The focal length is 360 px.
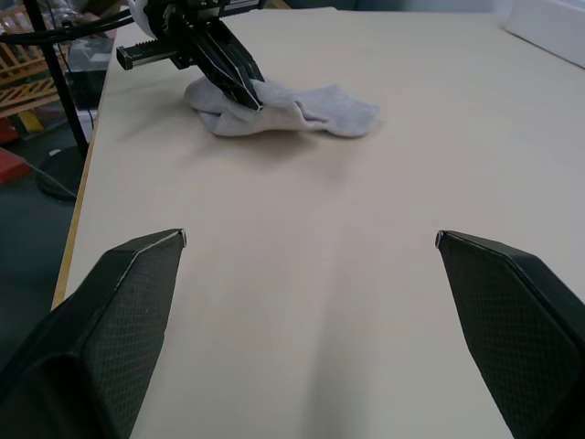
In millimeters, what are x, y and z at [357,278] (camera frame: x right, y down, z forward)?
(34, 33, 191)

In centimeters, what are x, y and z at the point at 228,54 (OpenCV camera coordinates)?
(-4.8, -12.1, 26.7)

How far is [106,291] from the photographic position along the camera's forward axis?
0.062 m

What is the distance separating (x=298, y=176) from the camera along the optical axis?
10.30 inches

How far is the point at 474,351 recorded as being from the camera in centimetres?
8.1

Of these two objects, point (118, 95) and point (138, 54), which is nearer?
point (138, 54)

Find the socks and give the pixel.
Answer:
[302,109]

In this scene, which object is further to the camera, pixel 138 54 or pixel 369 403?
pixel 138 54

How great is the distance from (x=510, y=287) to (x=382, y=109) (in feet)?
1.032

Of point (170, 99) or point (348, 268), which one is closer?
point (348, 268)

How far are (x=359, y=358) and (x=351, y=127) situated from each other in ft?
0.695

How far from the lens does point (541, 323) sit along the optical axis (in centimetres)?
6.1

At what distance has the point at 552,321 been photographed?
0.193ft

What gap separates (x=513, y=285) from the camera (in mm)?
68

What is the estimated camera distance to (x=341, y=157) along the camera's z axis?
11.15 inches

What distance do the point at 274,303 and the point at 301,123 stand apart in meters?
0.152

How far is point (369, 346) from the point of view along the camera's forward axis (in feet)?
0.533
